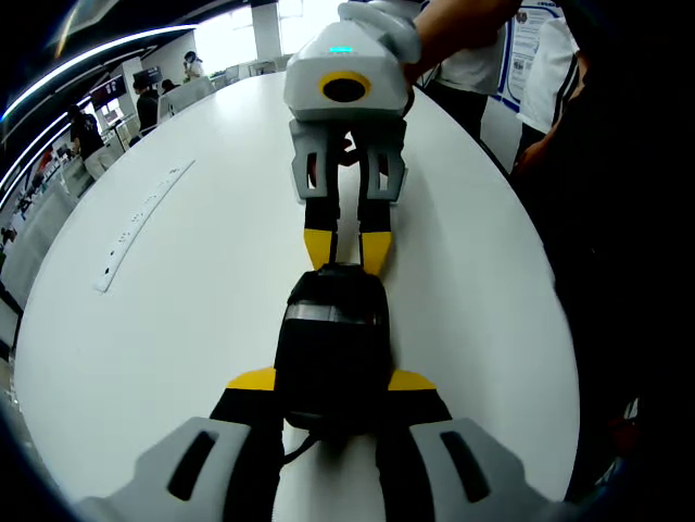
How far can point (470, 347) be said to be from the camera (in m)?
0.15

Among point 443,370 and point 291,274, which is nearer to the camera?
point 443,370

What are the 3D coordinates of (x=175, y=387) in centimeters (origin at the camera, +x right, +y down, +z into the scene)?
(-13.3, 10.0, 12.9)

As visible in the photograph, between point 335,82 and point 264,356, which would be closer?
point 335,82

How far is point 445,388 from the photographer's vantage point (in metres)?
0.14

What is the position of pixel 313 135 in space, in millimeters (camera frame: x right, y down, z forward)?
(-19, -90, 144)

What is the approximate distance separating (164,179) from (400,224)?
41.6cm

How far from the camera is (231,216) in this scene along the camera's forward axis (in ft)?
0.78

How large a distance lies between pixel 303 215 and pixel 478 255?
186 mm

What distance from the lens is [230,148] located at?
1.166ft

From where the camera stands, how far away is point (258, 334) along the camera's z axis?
0.529 ft

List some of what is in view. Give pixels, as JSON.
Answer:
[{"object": "case", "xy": [331, 343]}]

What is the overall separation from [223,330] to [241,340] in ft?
0.07

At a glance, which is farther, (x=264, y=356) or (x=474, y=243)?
(x=474, y=243)

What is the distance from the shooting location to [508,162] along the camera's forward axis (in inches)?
54.87

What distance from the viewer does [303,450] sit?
10.9cm

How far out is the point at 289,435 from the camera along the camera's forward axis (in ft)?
0.39

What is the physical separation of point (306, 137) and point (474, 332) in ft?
0.65
